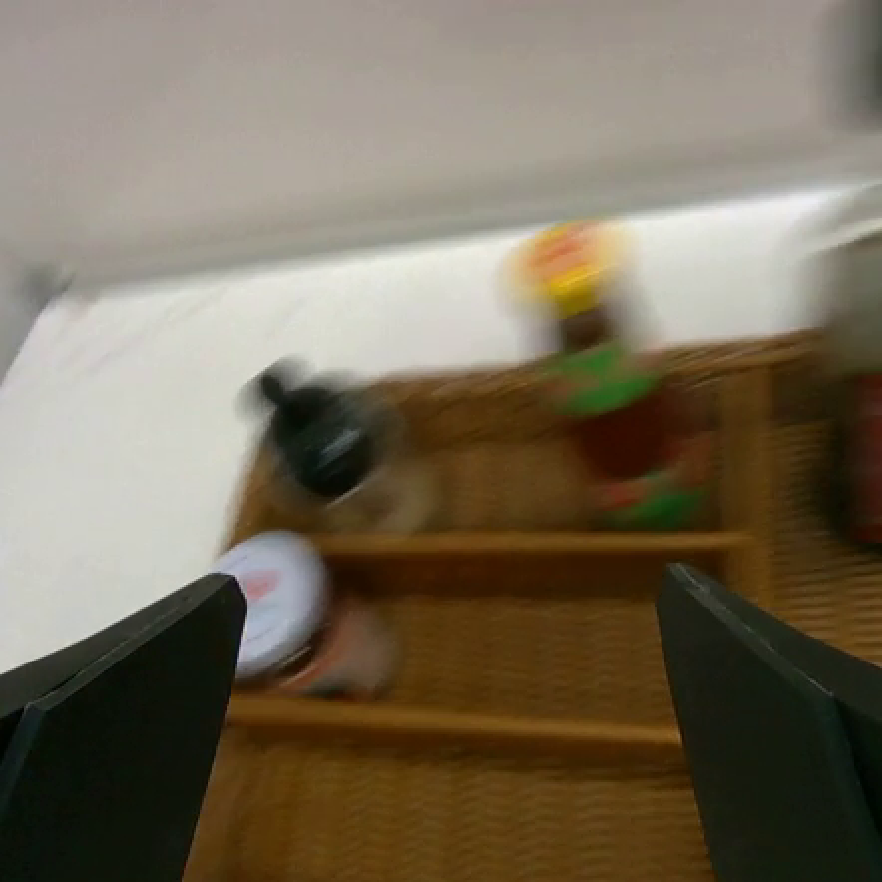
Operator: Tell me whether the jaws would still fall short of the wicker tray at 499,809 once pushed 5 centimeters along their axis.
Robot: Nope
Operator: Is the wicker tray at 499,809 rightward of where the gripper currently is?
Robot: Yep
